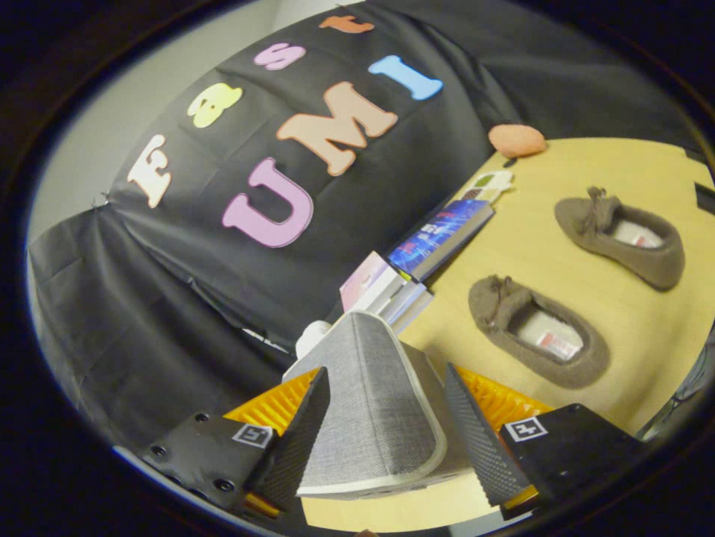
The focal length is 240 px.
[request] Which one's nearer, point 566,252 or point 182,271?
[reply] Point 566,252
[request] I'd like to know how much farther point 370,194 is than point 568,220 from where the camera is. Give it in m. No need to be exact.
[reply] About 0.59 m
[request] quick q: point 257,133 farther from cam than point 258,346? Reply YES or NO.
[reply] NO
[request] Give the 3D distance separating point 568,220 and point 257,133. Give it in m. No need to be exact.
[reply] About 0.96 m
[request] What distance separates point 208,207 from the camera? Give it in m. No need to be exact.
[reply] About 0.79 m
